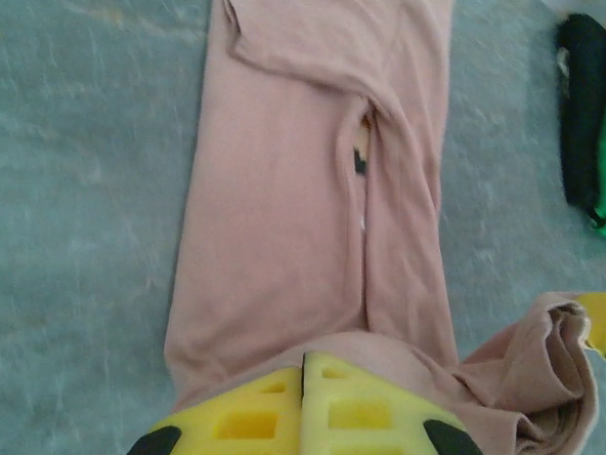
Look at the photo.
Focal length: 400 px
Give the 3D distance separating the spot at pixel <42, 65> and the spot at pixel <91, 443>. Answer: 21cm
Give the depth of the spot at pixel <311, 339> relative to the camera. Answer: 28cm
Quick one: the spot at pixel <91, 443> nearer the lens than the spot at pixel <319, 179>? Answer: yes
